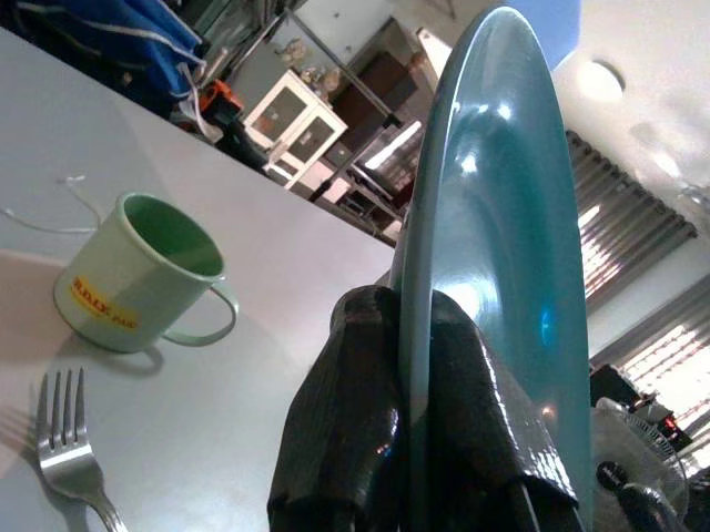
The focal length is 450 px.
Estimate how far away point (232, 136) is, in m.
0.91
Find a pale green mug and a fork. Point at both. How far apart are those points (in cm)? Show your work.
Pale green mug: at (140, 278), depth ≈ 27.1 cm
Fork: at (72, 450), depth ≈ 22.2 cm
Difference in the image plane ≈ 8.5 cm
Depth difference = 27.1 - 22.2 = 4.9 cm
Total distance = √(difference in the image plane² + depth difference²) = √(8.5² + 4.9²) = 9.8 cm
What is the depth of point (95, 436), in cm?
24.2
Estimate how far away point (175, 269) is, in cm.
27.6
